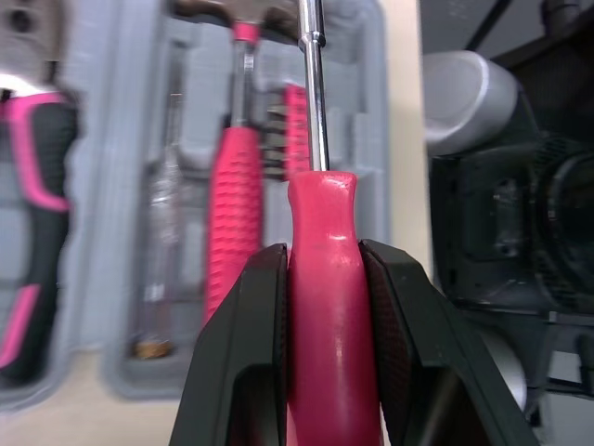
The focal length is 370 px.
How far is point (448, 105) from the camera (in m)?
0.33
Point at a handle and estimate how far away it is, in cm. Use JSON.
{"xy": [42, 123], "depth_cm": 13.1}
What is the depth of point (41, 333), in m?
0.12
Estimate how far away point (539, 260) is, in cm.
24.6
